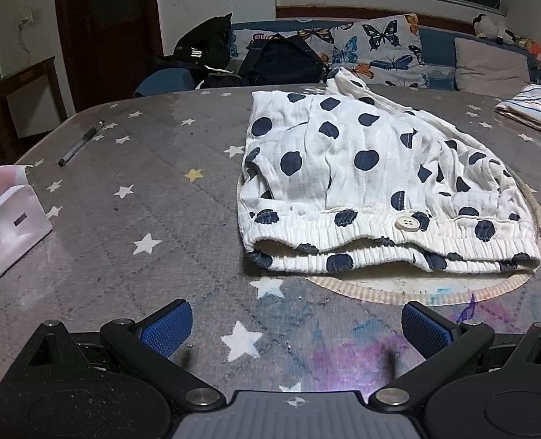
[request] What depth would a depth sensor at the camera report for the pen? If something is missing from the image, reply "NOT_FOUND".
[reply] 0.437 metres
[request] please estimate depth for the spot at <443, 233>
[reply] 0.215 metres
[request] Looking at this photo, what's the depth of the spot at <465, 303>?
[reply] 0.175 metres
